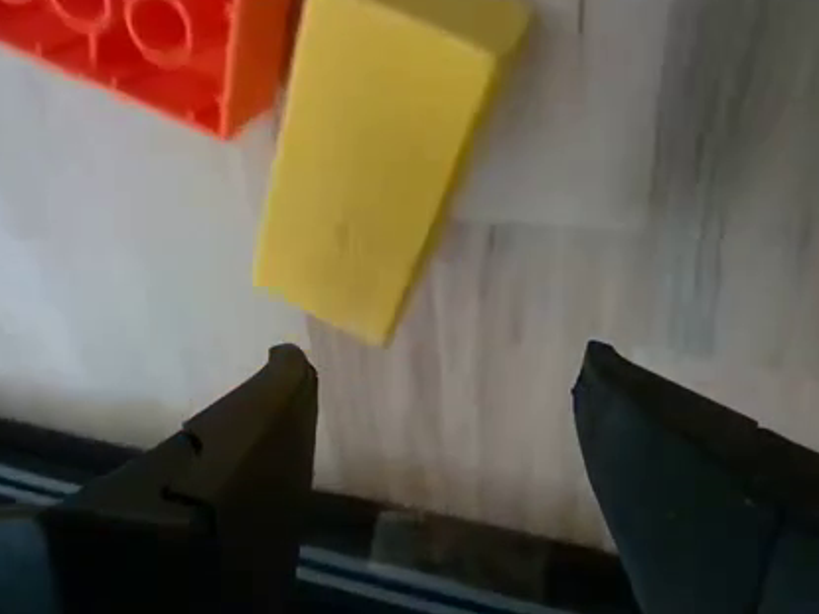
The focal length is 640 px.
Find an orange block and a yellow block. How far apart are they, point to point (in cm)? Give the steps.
Orange block: at (103, 6), depth ≈ 11.2 cm
Yellow block: at (379, 143), depth ≈ 10.0 cm
Difference in the image plane ≈ 5.5 cm
Depth difference = 11.2 - 10.0 = 1.2 cm
Distance = √(difference in the image plane² + depth difference²) = √(5.5² + 1.2²) = 5.6 cm
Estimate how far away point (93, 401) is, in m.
0.228
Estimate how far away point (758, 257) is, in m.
0.119
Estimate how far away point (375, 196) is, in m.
0.106
